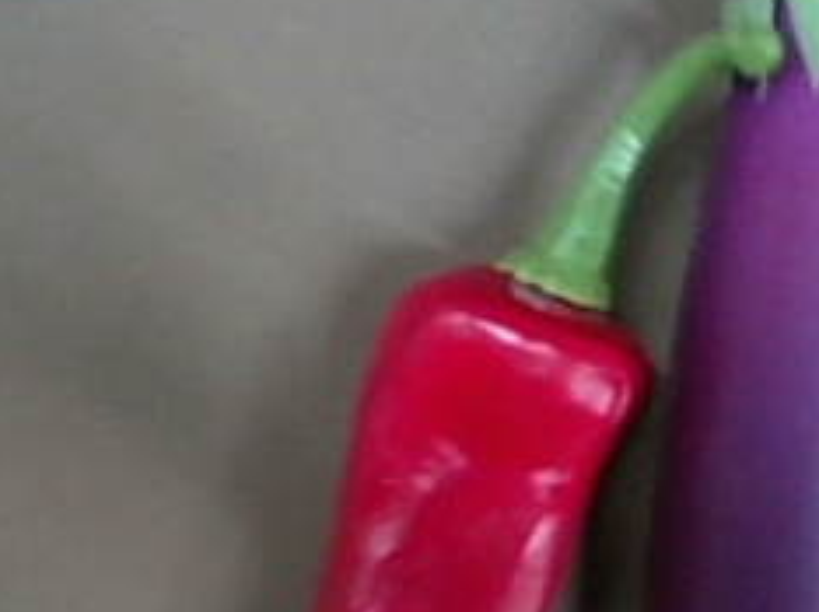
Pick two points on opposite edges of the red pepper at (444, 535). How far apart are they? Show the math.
Actual span ≈ 3.6 cm
Endpoints: (341, 496), (560, 579)
Span in pixels = sqrt((560 - 341)^2 + (579 - 496)^2) = 234 px
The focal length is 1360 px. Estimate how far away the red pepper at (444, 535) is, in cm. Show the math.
Distance = focal length * actual span / span in pixels = 1360 * 3.6 / 234 = 20.9 cm
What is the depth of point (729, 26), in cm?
19.8
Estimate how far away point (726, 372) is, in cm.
19.6
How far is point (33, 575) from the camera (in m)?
0.25
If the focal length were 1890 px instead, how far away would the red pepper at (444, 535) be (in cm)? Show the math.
Distance = focal length * actual span / span in pixels = 1890 * 3.6 / 234 = 29.1 cm
